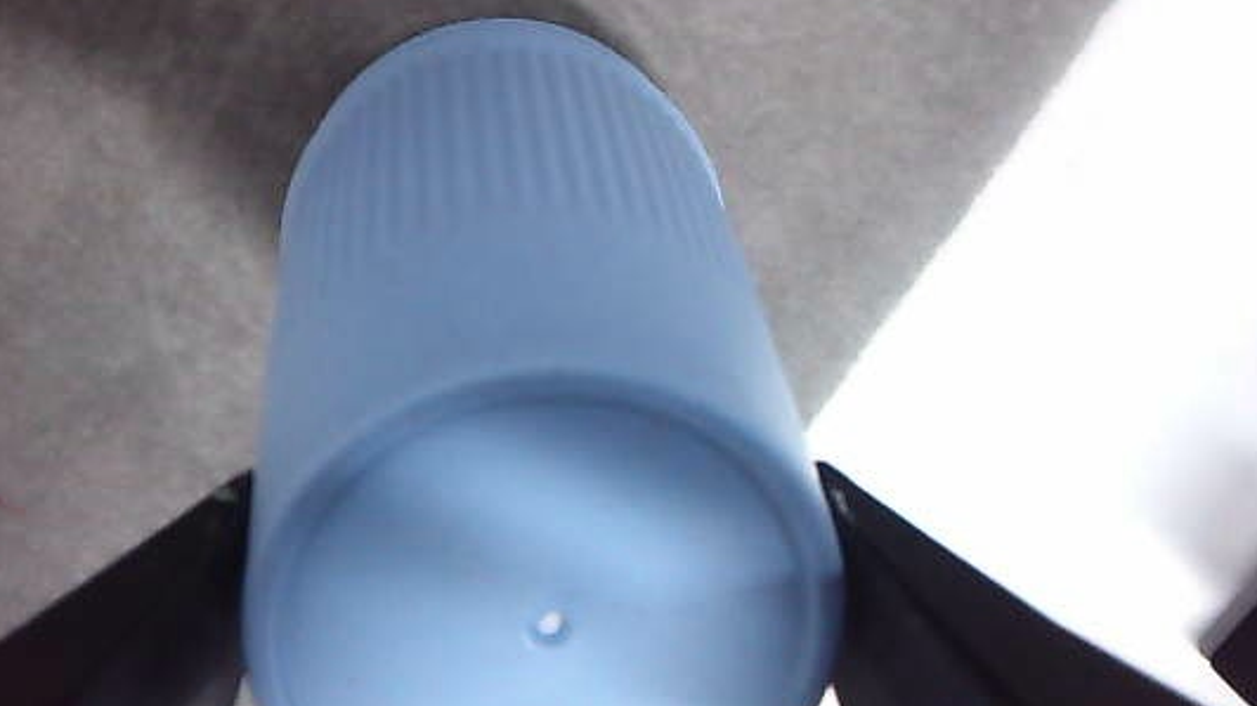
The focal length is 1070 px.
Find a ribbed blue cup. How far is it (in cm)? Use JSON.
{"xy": [546, 584], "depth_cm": 9.9}
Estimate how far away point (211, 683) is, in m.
0.104
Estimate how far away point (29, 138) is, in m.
0.209
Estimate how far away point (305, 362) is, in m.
0.110
